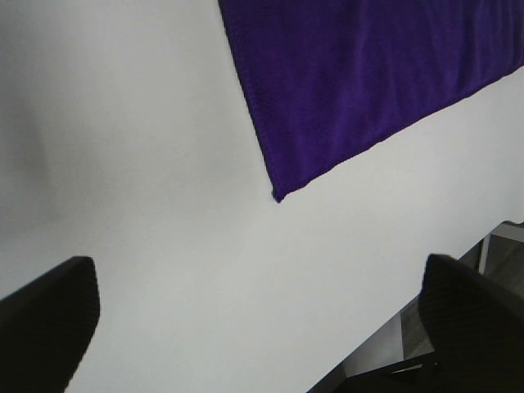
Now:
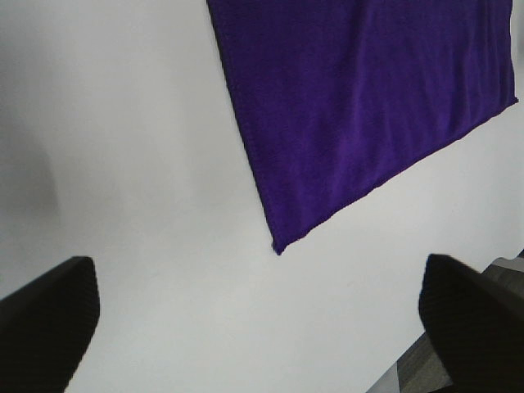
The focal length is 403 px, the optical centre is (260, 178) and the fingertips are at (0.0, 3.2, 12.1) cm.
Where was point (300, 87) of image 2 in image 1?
[300, 36]
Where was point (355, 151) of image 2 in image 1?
[357, 104]
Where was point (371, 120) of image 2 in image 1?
[374, 73]
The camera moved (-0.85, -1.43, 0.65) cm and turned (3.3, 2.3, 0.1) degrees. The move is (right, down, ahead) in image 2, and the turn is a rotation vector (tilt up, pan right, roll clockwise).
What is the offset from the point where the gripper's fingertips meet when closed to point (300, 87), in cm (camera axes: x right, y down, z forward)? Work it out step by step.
In image 1: (300, 36)
Lens distortion: small
Corrected for the turn = (300, 36) rotated by (-3.3, -2.3, -0.1) degrees = (283, 62)
Shift in y = 62 - 87 = -25 px
Pixels from centre = 62 - 178 = -116 px
Depth = (focal length * move down - pixels from centre * move ahead) / shift = (403 * (-1.43) - (-116) * 0.65) / (-25) = (-576.29 - (-75.4)) / (-25) = -500.89 / (-25) = 20.0 cm
Right of the camera = (x - centre x) * depth / focal length = (300 - 260) * 20.0 / 403 = 2.0 cm
Down from the camera = (y - centre y) * depth / focal length = (87 - 178) * 20.0 / 403 = -4.5 cm
From the fingertips = (right, down, depth) - fingertips = (2.0, -4.5, 20.0) - (0.0, 3.2, 12.1) = (2.0, -7.7, 7.9) cm
Between the fingers? no
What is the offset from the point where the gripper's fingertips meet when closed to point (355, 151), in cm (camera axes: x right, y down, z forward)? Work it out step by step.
In image 1: (357, 104)
Lens distortion: small
Corrected for the turn = (357, 104) rotated by (-3.3, -2.3, -0.1) degrees = (339, 128)
Shift in y = 128 - 151 = -23 px
Pixels from centre = 128 - 178 = -50 px
Depth = (focal length * move down - pixels from centre * move ahead) / shift = (403 * (-1.43) - (-50) * 0.65) / (-23) = (-576.29 - (-32.5)) / (-23) = -543.79 / (-23) = 23.6 cm
Right of the camera = (x - centre x) * depth / focal length = (355 - 260) * 23.6 / 403 = 5.6 cm
Down from the camera = (y - centre y) * depth / focal length = (151 - 178) * 23.6 / 403 = -1.6 cm
From the fingertips = (right, down, depth) - fingertips = (5.6, -1.6, 23.6) - (0.0, 3.2, 12.1) = (5.6, -4.8, 11.5) cm
Between the fingers? no
